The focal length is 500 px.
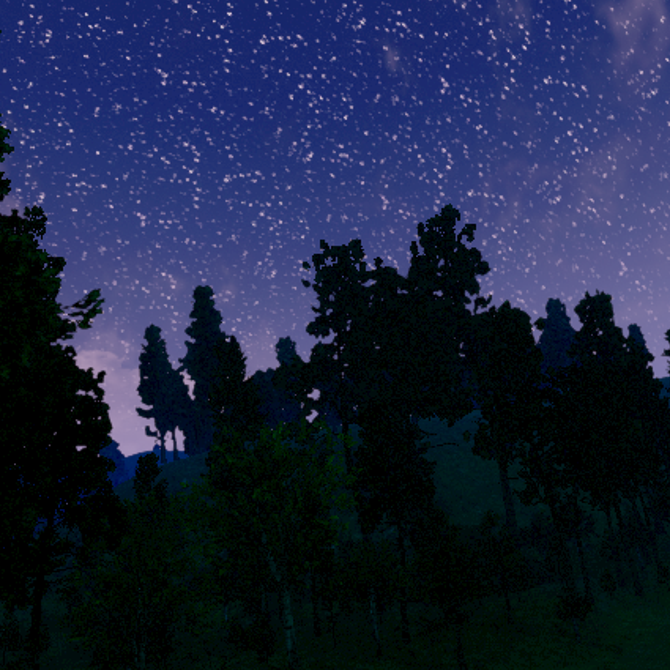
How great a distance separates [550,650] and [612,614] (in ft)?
43.0

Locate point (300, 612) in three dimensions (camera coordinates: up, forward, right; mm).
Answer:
(-38414, 66956, -4570)

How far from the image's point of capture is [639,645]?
4354cm

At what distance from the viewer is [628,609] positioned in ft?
175

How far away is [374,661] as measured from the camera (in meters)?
43.6

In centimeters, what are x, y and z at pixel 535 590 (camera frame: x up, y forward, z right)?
(-3330, 6162, 2623)

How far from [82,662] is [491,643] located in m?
50.7

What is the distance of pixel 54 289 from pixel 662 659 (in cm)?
5218

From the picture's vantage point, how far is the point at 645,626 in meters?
47.8

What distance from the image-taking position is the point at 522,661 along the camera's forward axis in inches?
1673

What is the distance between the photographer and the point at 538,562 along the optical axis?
2718 inches

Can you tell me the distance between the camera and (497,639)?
47378 millimetres

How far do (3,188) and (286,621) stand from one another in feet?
120

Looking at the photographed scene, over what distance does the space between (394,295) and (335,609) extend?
46042 millimetres

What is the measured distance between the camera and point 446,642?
1872 inches

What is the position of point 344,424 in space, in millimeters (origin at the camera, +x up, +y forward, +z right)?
(-13134, 71727, 1644)

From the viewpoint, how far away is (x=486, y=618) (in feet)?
169
